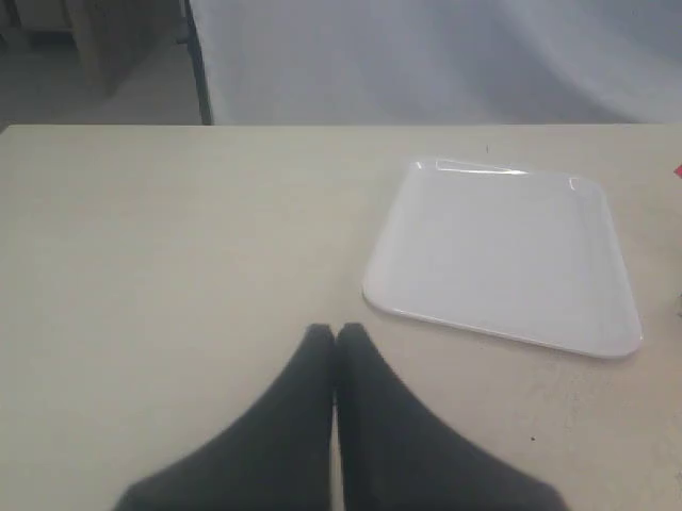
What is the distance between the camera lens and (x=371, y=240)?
1.539 feet

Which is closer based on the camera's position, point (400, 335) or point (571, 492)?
point (571, 492)

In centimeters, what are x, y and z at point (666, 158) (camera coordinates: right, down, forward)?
(37.5, -8.5, 60.7)

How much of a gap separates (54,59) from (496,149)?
9.052 feet

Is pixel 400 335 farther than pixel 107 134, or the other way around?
pixel 107 134

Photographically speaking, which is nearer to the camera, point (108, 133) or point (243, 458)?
point (243, 458)

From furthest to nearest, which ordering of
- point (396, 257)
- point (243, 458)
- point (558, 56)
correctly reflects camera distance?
1. point (558, 56)
2. point (396, 257)
3. point (243, 458)

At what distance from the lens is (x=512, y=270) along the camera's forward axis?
16.89 inches

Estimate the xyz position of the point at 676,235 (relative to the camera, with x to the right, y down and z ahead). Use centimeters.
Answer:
(30.3, 0.4, 47.6)

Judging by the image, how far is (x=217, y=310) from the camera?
1.291 feet

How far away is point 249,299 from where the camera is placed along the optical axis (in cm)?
40.2

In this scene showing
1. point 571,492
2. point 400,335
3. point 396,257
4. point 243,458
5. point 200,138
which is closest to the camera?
point 243,458

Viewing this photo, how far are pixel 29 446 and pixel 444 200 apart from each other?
1.266 ft

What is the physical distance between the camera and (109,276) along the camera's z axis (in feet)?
1.398

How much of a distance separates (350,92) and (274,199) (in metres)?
0.382

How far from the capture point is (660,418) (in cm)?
31.8

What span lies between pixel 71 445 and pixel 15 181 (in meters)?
0.353

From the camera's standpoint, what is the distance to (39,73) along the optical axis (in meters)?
2.526

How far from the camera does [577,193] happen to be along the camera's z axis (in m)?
0.529

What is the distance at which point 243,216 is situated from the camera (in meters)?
0.499

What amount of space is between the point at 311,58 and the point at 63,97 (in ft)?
6.179

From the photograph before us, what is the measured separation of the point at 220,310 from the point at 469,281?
195 millimetres

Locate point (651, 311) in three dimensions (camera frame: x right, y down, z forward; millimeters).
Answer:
(233, 59, 395)
